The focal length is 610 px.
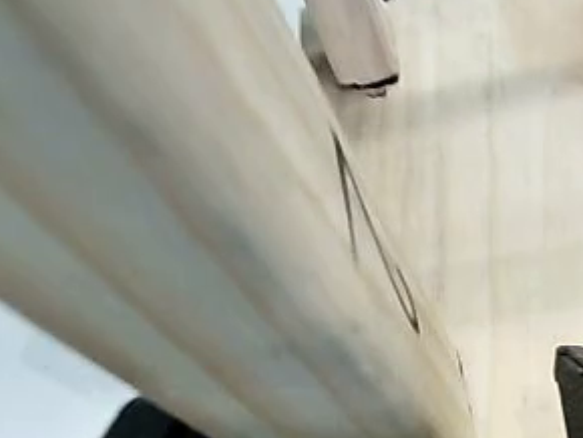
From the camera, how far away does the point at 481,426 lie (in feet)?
0.37

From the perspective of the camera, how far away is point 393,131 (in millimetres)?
205

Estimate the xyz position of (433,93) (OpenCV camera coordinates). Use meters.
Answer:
(0.049, -0.043, 0.214)

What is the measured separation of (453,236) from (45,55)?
121 mm

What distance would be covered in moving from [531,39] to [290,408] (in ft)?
0.66

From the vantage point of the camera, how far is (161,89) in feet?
0.20

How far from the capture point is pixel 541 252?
0.472 ft

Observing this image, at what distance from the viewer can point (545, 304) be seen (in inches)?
5.20

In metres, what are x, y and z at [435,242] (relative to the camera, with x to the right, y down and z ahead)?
(0.037, 0.005, 0.156)

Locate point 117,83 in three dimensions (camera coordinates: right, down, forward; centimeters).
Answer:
(-1.3, -1.0, 5.5)

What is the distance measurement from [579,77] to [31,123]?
0.624 feet

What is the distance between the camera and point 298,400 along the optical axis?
6.7 cm

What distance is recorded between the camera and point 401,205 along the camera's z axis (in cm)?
17.0

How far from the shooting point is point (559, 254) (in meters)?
0.14

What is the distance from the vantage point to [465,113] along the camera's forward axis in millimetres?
198

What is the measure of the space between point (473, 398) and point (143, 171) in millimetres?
85

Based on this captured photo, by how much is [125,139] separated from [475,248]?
11.0 cm
